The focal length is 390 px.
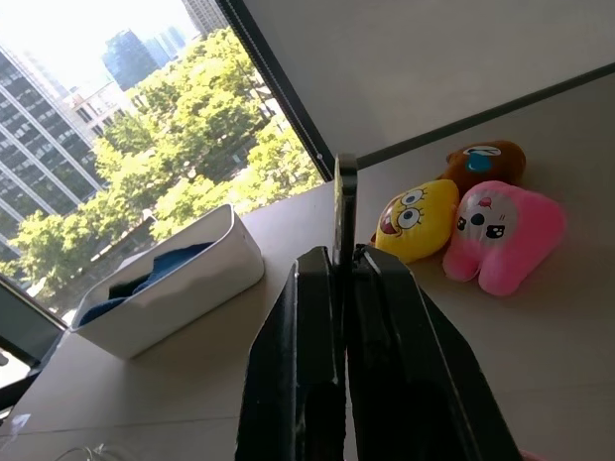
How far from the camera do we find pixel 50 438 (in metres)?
0.52

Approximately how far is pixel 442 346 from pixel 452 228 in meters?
0.33

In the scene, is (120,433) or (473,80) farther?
(473,80)

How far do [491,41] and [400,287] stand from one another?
2.202 feet

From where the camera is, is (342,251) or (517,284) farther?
(517,284)

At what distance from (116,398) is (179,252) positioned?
20.6 cm

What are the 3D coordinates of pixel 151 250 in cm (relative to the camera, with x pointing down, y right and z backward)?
(3.0, -23.0, -57.6)

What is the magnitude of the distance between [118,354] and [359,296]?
0.56 m

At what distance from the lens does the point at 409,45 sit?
0.65 meters

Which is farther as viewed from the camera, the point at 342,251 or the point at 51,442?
the point at 51,442

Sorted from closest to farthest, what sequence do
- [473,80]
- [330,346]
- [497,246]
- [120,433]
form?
[330,346] → [497,246] → [120,433] → [473,80]

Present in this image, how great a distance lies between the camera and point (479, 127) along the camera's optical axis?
0.54 m

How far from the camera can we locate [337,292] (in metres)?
0.08

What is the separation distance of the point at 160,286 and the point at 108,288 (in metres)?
0.15

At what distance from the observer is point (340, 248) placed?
0.258 feet

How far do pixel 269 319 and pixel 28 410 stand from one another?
739 millimetres

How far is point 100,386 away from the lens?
1.791 feet

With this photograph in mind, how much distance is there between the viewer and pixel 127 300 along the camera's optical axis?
0.49m

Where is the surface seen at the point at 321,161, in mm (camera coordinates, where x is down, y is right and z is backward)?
(-139, 29, -798)

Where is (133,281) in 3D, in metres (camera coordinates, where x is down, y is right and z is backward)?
(0.073, -0.249, -0.559)

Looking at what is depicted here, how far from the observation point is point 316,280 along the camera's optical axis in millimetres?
77

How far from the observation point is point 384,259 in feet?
0.28

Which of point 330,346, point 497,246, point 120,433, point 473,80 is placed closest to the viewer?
point 330,346
